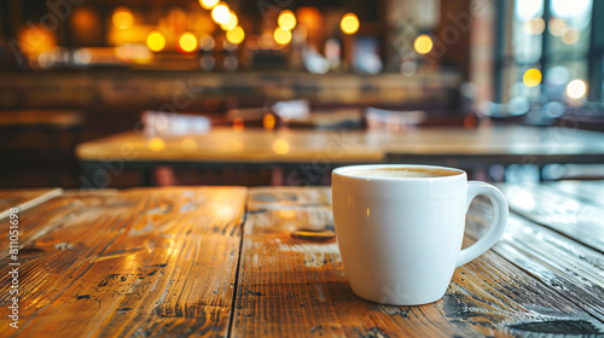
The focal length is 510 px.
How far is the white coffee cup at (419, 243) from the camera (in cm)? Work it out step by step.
Edge pixels: (333, 221), (507, 221)
Real size ≈ 15.4 cm
Size in pixels = 507 - 333 = 174 px
Depth = focal length × real size / size in pixels = 510 × 15.4 / 174 = 45.1 cm
